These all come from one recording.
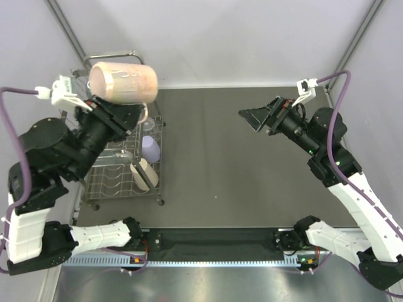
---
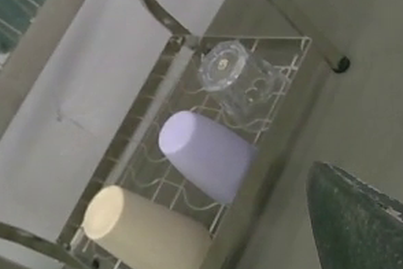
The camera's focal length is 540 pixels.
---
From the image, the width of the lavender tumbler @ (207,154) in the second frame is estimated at 6.9 centimetres.
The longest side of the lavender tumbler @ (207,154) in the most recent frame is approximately 10.6 centimetres.
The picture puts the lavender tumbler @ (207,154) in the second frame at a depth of 57.3 centimetres.
